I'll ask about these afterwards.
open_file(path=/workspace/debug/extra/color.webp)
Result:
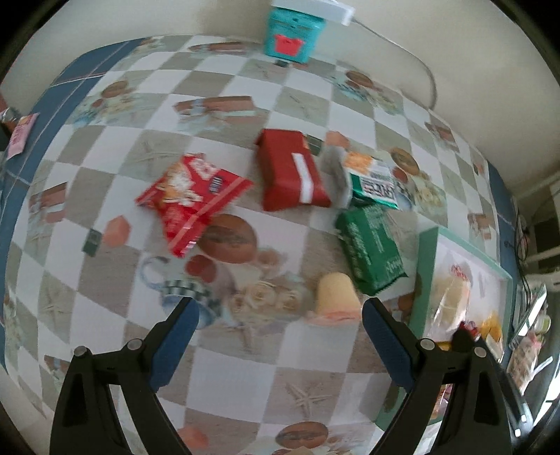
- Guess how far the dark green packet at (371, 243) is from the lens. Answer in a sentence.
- The photo places the dark green packet at (371, 243) at a depth of 17.0 cm.
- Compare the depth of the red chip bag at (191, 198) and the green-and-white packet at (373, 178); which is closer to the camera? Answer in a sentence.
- Comparing how far the red chip bag at (191, 198) and the green-and-white packet at (373, 178) are from the camera, the nearer is the red chip bag.
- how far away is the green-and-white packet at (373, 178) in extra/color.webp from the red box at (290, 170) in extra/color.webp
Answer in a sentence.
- The vector from the red box at (290, 170) in extra/color.webp to the green-and-white packet at (373, 178) in extra/color.webp has a length of 8.3 cm.
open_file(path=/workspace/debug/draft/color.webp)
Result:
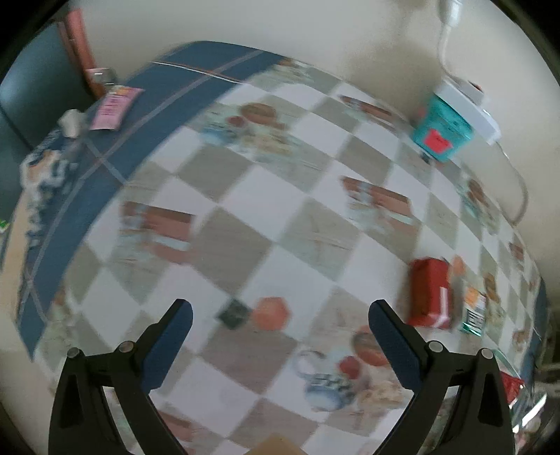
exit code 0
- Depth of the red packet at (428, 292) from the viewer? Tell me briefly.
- The depth of the red packet at (428, 292) is 16.7 cm.
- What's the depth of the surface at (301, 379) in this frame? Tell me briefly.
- The depth at the surface at (301, 379) is 15.9 cm.
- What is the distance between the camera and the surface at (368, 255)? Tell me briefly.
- The depth at the surface at (368, 255) is 20.1 cm.
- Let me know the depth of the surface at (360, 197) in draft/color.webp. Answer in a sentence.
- From the lens, the surface at (360, 197) in draft/color.webp is about 22.1 cm away.
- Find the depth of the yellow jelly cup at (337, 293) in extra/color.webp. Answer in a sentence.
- Seen from the camera, the yellow jelly cup at (337, 293) in extra/color.webp lies at a depth of 15.2 cm.
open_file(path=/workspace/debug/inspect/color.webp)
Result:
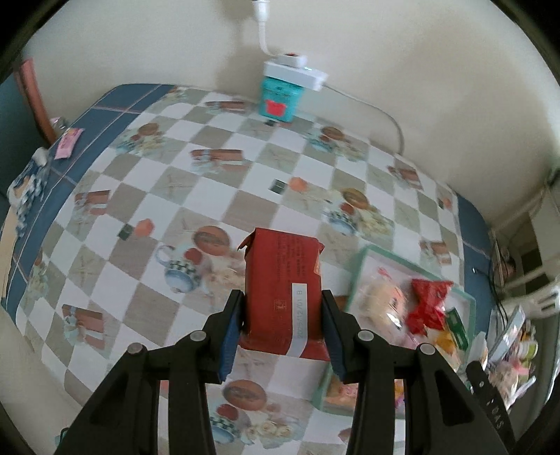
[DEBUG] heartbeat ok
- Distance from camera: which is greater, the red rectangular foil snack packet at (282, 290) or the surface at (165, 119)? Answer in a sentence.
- Of the red rectangular foil snack packet at (282, 290) and the surface at (165, 119), the one with the larger depth is the surface at (165, 119).
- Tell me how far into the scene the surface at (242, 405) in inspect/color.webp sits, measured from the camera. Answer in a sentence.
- As far as I can tell, the surface at (242, 405) in inspect/color.webp is 19.8 cm from the camera.
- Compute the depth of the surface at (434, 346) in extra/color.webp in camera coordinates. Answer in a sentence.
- The camera sees the surface at (434, 346) in extra/color.webp at a depth of 6.3 cm.
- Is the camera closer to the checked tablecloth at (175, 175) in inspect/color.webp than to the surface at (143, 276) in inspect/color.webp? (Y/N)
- N
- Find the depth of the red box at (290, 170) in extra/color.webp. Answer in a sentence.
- The camera sees the red box at (290, 170) in extra/color.webp at a depth of 16.8 cm.
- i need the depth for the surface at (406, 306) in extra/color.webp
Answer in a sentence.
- The surface at (406, 306) in extra/color.webp sits 19.1 cm from the camera.
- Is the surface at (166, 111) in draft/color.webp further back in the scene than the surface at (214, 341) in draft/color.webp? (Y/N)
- Y
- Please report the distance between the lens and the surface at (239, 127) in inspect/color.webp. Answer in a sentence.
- Seen from the camera, the surface at (239, 127) in inspect/color.webp lies at a depth of 38.1 cm.
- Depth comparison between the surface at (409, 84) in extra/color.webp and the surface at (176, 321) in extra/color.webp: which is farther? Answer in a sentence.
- Of the surface at (409, 84) in extra/color.webp and the surface at (176, 321) in extra/color.webp, the camera is farther from the surface at (409, 84) in extra/color.webp.
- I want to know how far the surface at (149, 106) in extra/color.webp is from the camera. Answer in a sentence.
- In camera coordinates, the surface at (149, 106) in extra/color.webp has a depth of 19.0 cm.
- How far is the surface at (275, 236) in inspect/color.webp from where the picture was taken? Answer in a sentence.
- The depth of the surface at (275, 236) in inspect/color.webp is 11.7 cm.
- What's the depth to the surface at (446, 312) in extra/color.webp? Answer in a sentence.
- The z-distance from the camera to the surface at (446, 312) in extra/color.webp is 15.0 cm.
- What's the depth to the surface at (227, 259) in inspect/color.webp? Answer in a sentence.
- The depth at the surface at (227, 259) in inspect/color.webp is 27.1 cm.
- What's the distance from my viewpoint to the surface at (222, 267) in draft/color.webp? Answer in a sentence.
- The photo places the surface at (222, 267) in draft/color.webp at a depth of 18.4 cm.
